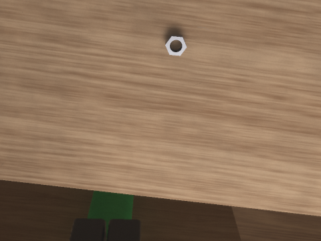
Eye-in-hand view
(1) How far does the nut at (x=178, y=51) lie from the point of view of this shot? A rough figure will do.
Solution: The camera is 35 cm from the nut at (x=178, y=51).
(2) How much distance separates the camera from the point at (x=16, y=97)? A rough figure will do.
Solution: 37 cm from the camera.
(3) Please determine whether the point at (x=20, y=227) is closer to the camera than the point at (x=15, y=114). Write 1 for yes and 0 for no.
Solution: 0
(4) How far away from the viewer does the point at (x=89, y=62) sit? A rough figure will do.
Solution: 36 cm.
